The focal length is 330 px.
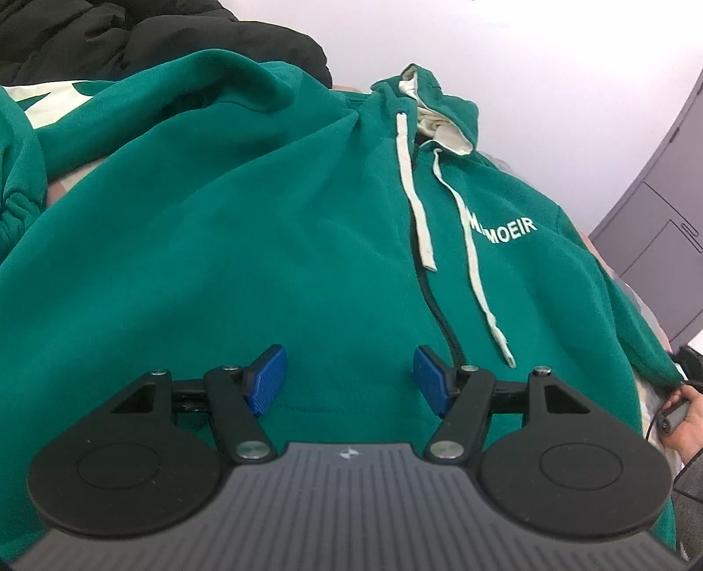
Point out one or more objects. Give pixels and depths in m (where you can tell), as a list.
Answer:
- green zip hoodie (263, 229): 0.194 m
- grey cabinet (659, 185)
- black garment (131, 39): 0.243 m

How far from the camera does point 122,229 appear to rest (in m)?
0.141

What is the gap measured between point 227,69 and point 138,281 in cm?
18.2

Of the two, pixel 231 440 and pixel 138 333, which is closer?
pixel 231 440

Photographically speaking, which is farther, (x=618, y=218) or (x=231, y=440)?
(x=618, y=218)

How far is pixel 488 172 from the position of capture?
0.413m

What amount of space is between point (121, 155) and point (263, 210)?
3.91 inches

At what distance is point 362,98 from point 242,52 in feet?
0.615

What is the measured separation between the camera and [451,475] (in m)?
0.054

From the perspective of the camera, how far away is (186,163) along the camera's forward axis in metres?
0.183

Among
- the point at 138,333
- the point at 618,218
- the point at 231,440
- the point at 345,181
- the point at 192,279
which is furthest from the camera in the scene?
the point at 618,218

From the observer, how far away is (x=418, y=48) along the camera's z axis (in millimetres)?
1200

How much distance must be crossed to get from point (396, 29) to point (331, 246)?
1.481m

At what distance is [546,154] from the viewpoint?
1.360m

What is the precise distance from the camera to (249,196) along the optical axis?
0.659 feet

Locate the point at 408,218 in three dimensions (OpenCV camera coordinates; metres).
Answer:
(0.051, -0.054, 0.283)

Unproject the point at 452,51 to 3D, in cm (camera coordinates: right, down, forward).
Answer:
(46.1, -103.9, 117.4)

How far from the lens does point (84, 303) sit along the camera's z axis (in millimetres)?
111
